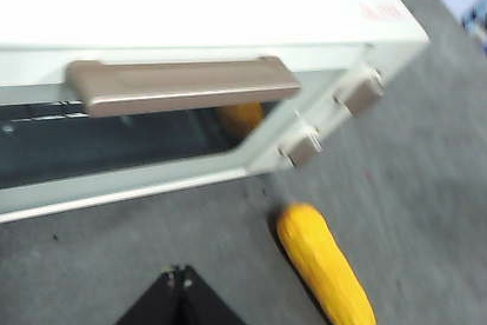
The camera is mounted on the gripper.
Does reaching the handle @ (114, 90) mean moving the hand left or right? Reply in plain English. Left.
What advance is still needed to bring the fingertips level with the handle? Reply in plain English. 0.138 m from the fingertips.
